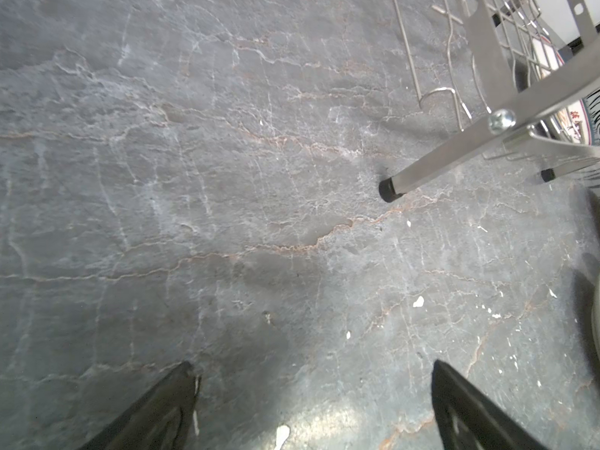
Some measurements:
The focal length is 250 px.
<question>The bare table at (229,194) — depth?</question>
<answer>134 millimetres</answer>
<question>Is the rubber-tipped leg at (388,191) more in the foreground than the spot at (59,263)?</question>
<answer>No</answer>
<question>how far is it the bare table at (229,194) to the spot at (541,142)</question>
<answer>160 millimetres</answer>
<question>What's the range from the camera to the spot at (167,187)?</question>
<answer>122 millimetres</answer>
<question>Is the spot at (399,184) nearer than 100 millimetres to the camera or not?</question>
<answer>No</answer>
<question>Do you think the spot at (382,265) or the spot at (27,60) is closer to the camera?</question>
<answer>The spot at (27,60)</answer>
